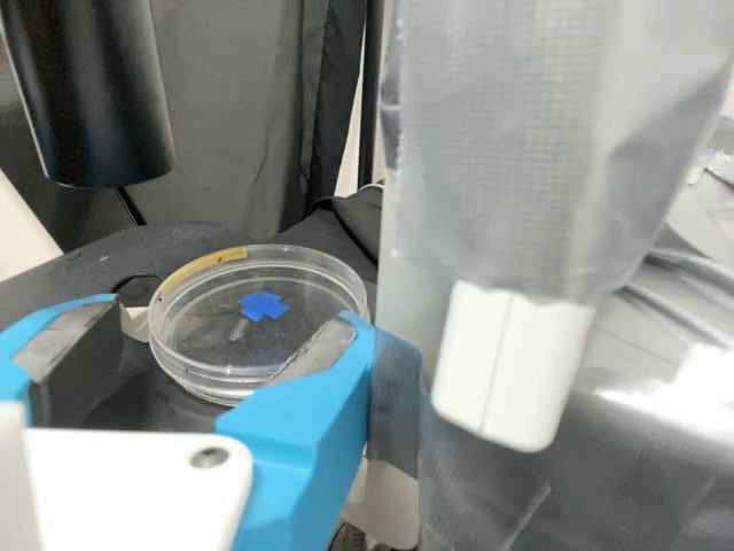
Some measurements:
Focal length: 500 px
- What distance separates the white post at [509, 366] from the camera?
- 78 mm
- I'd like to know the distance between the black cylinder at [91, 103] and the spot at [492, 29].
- 144 mm
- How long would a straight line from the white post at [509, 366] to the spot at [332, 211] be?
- 793 mm
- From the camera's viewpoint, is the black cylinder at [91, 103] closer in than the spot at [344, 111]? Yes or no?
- yes
